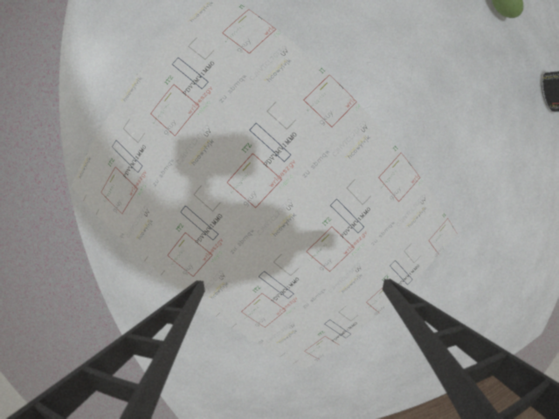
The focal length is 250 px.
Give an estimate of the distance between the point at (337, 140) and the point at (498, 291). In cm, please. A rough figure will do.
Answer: roughly 30 cm
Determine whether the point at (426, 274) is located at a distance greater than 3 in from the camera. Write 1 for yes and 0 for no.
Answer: 1
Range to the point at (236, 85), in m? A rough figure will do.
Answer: roughly 0.16 m
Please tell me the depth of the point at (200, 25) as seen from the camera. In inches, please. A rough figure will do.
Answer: roughly 6 in
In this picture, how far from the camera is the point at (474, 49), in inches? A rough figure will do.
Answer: roughly 6 in
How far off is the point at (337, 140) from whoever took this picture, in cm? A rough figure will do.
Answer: roughly 17 cm
